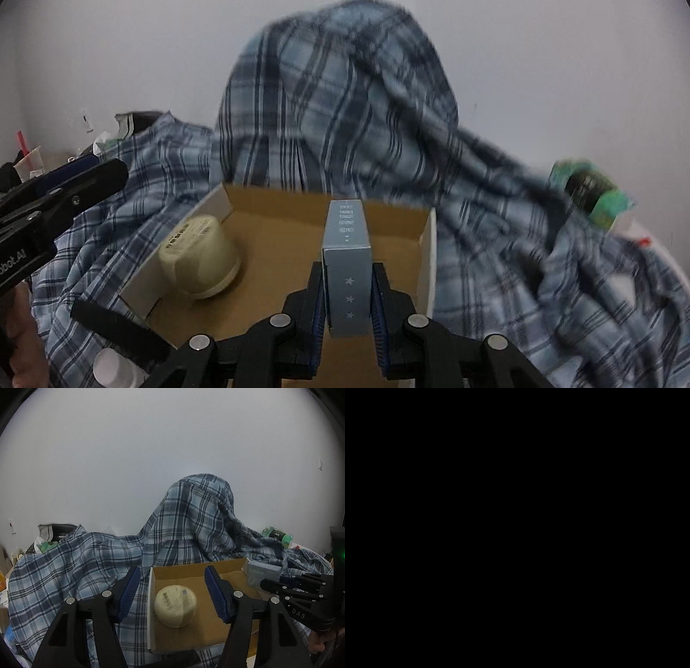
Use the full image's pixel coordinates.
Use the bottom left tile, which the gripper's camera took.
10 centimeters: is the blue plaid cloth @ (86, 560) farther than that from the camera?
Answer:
yes
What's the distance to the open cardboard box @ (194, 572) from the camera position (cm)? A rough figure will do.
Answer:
30 centimeters
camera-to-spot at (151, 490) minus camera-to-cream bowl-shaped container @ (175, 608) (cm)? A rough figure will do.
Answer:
22 centimeters
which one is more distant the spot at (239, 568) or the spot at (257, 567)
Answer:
the spot at (239, 568)
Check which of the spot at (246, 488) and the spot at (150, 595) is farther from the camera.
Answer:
the spot at (246, 488)
